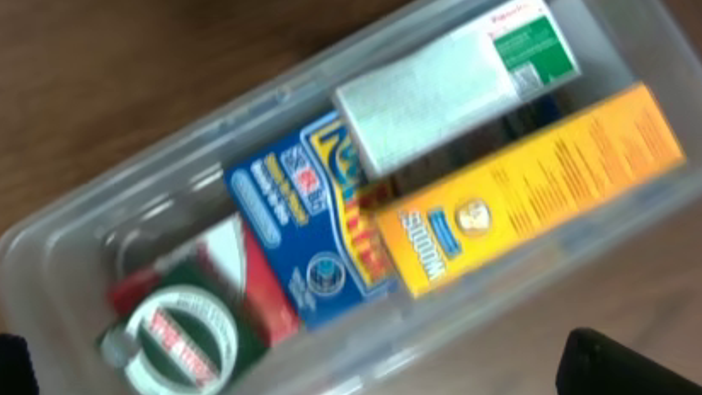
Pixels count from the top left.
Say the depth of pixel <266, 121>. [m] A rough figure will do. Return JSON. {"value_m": 0.32}
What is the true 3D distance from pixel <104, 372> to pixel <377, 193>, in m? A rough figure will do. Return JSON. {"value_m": 0.17}
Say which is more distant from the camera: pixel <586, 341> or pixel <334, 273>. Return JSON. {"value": "pixel <334, 273>"}
